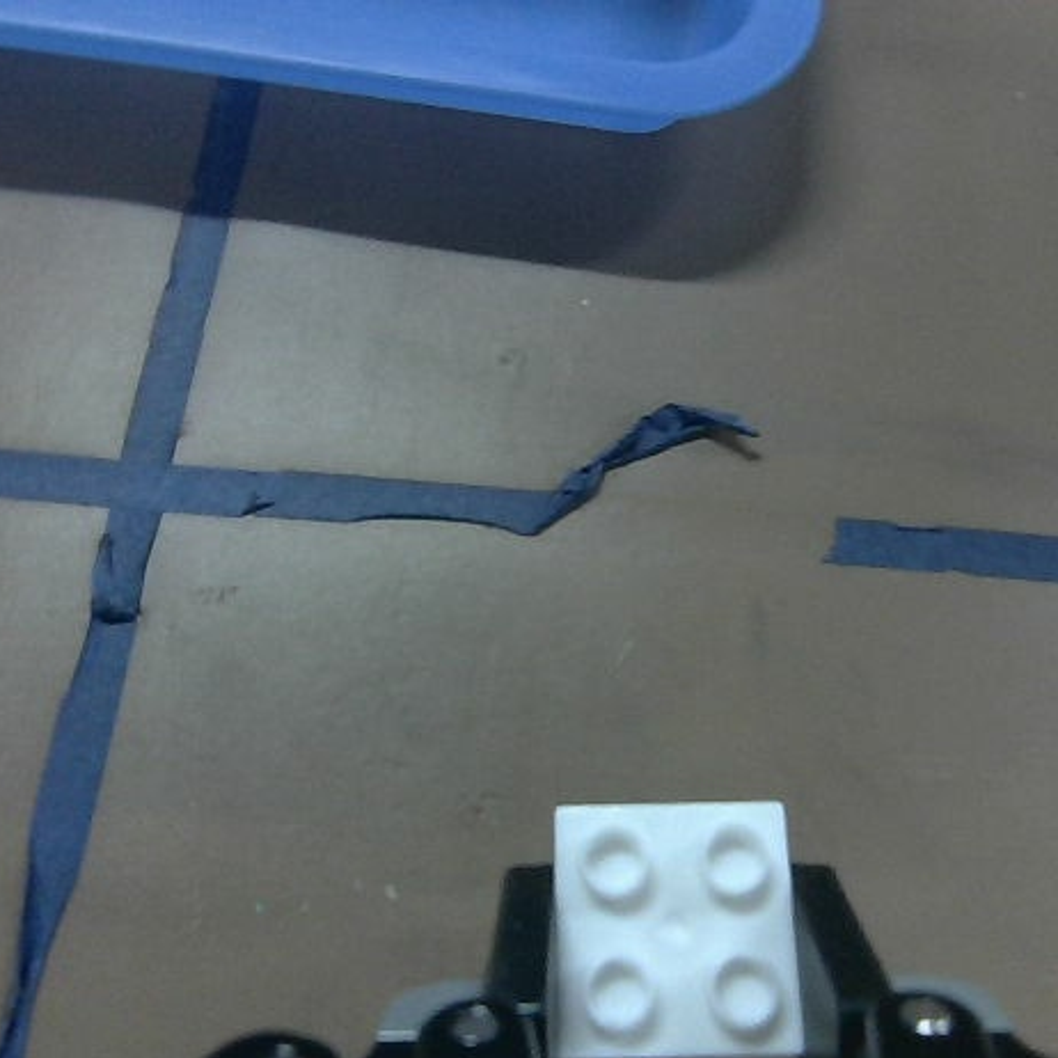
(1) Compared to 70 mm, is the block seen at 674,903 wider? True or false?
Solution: False
